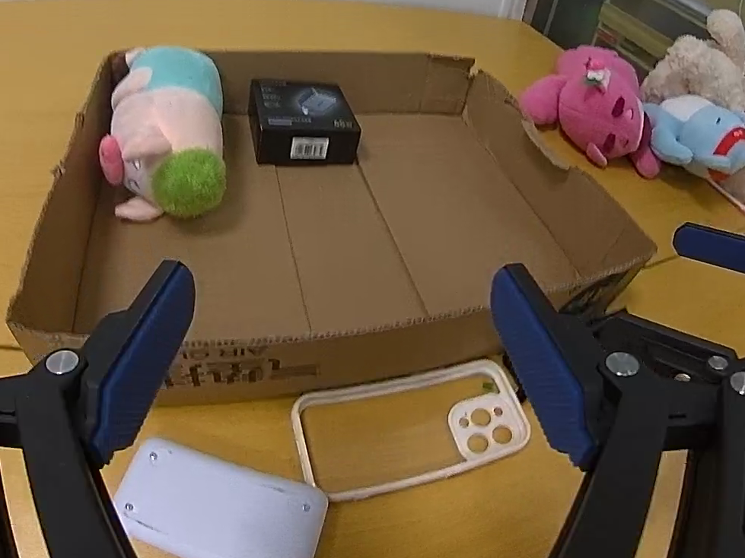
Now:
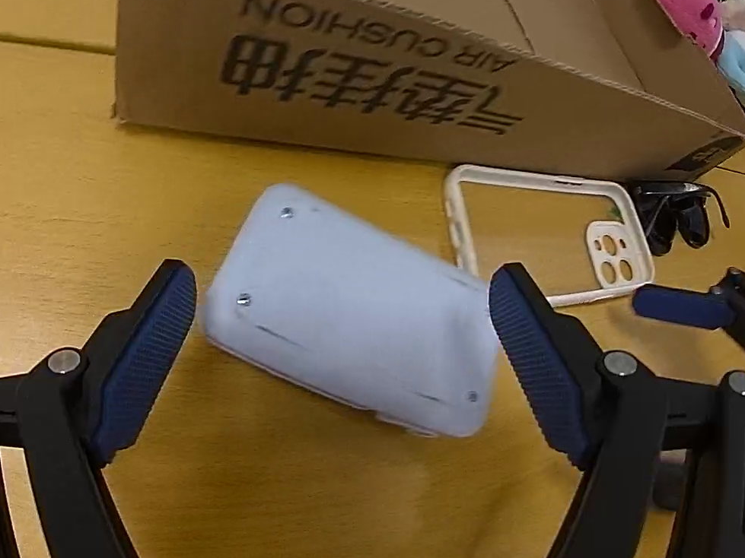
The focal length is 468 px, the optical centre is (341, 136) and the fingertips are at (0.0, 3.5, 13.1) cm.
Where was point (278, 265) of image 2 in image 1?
[149, 490]
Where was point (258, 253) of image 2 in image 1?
[136, 485]
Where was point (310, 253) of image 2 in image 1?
[171, 482]
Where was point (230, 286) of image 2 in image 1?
[121, 499]
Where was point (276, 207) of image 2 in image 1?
[147, 454]
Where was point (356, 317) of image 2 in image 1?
[198, 517]
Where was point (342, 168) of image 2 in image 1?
[208, 415]
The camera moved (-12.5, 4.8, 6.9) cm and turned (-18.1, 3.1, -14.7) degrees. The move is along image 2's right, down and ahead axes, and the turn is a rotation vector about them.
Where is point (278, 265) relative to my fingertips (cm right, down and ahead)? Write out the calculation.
In image 1: (149, 490)
Lens distortion: too large to triangulate
Estimated depth ≈ 14.3 cm
Right of the camera ≈ -2.0 cm
Down from the camera ≈ 4.1 cm
From the fingertips = (right, down, depth) − fingertips = (-2.0, 4.1, 14.3) − (0.0, 3.5, 13.1) = (-2.0, 0.6, 1.2) cm
Is that point where the fingertips would close? maybe
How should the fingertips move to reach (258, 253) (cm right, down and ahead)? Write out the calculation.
In image 1: (136, 485)
Lens distortion: too large to triangulate
Estimated depth ≈ 14.4 cm
Right of the camera = (x − centre x) × depth / focal length = (258 − 341) × 14.4 / 468 = -2.6 cm
Down from the camera = (y − centre y) × depth / focal length = (253 − 136) × 14.4 / 468 = 3.6 cm
From the fingertips = (right, down, depth) − fingertips = (-2.6, 3.6, 14.4) − (0.0, 3.5, 13.1) = (-2.6, 0.1, 1.3) cm
Is that point where the fingertips would close? maybe
